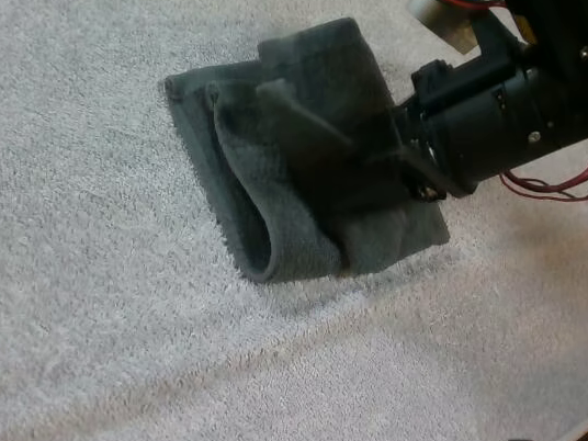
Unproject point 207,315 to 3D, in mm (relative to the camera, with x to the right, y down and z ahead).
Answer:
(-39, 43, 299)

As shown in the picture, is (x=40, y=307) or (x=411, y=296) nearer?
(x=40, y=307)

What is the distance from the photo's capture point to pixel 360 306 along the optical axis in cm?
34.5

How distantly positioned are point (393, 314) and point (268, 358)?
82 millimetres

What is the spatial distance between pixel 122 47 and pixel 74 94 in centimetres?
3.7

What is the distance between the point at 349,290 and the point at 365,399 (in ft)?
0.182

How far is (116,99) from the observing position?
0.311 metres

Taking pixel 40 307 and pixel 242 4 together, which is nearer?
pixel 40 307

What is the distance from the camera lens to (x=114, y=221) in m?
0.291

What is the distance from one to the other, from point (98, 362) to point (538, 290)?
0.282 m

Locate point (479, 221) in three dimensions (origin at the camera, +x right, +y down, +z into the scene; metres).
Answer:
(0.117, 0.000, 0.417)

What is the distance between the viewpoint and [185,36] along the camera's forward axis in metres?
0.343

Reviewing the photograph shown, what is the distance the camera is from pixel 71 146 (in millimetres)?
292

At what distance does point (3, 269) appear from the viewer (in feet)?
0.854

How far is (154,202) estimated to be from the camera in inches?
11.94

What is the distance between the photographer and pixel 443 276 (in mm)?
384

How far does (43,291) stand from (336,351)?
139 mm

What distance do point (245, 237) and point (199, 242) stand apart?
28mm

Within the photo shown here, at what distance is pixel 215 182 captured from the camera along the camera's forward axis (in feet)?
1.089

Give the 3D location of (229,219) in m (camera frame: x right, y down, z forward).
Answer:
(-0.032, 0.000, 0.329)
